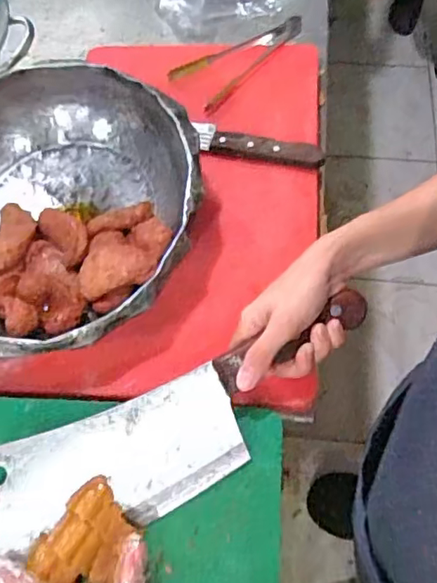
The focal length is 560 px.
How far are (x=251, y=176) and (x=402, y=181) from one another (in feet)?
4.07

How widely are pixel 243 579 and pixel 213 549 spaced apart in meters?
0.03

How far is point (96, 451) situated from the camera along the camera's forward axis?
1.487 feet

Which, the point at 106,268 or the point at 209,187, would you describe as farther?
the point at 209,187

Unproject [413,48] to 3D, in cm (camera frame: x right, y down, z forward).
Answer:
(72.7, -90.4, 193.0)

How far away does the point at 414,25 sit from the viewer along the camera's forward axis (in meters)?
1.88

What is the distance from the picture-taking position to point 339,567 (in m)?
1.26

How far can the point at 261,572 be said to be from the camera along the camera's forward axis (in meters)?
0.44

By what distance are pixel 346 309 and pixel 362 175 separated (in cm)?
132.5

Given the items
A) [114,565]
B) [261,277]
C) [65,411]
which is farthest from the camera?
[261,277]

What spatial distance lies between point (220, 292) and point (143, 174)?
15.4 cm

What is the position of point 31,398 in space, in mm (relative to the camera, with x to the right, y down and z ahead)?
(-158, 85, 510)

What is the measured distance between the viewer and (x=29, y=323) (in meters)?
0.49

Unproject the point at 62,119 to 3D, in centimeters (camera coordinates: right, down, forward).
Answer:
(-16.9, -18.9, 59.4)

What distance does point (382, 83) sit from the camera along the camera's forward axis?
191.8 centimetres

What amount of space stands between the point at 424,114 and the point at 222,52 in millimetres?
1371

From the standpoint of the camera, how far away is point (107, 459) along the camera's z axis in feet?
1.49

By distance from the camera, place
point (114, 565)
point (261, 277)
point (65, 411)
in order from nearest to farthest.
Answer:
point (114, 565), point (65, 411), point (261, 277)

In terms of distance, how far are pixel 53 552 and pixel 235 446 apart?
0.471 feet

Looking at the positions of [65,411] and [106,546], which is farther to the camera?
[65,411]

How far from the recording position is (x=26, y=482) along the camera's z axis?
45.2cm

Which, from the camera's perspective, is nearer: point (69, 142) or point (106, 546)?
point (106, 546)

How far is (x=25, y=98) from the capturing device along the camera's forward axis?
57.5 centimetres
